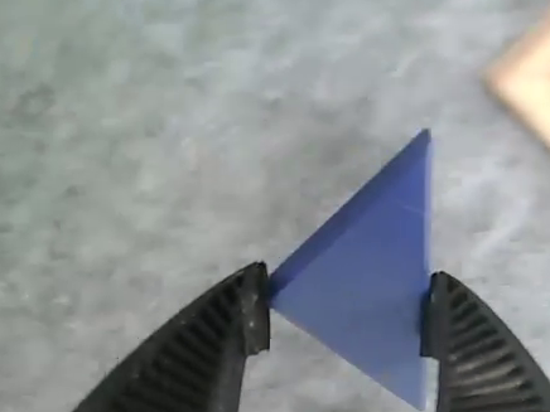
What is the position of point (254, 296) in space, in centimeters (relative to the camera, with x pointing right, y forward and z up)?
(-0.4, 11.8, -1.8)

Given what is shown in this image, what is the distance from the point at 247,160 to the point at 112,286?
0.056 metres

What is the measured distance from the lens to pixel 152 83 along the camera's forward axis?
0.142m

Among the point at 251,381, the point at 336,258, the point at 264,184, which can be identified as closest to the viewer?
the point at 336,258

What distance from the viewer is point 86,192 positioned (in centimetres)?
15.5

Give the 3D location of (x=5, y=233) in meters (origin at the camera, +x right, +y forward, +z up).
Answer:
(-0.071, 0.158, -0.007)

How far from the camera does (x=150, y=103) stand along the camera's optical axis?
14.5 cm

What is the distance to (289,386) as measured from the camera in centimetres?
20.6

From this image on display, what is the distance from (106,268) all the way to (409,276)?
0.301 ft

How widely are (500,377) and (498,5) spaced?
9.6cm

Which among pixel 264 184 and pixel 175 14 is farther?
pixel 264 184

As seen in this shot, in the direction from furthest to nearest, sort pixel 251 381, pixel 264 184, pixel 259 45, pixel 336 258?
pixel 251 381, pixel 264 184, pixel 259 45, pixel 336 258

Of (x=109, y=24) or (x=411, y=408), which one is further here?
(x=411, y=408)

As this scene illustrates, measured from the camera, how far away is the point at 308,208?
6.61 inches

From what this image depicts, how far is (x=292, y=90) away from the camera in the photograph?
14.8 centimetres

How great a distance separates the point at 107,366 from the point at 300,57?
4.51 inches

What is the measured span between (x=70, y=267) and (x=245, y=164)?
5.8 centimetres

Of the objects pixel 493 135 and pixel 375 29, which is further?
pixel 493 135

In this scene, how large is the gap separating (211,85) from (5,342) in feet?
0.328

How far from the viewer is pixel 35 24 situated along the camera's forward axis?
0.435ft

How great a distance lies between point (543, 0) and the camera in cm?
14.4

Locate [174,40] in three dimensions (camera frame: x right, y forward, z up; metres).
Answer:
(-0.024, 0.138, 0.039)

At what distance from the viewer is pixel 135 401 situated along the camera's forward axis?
0.296 ft
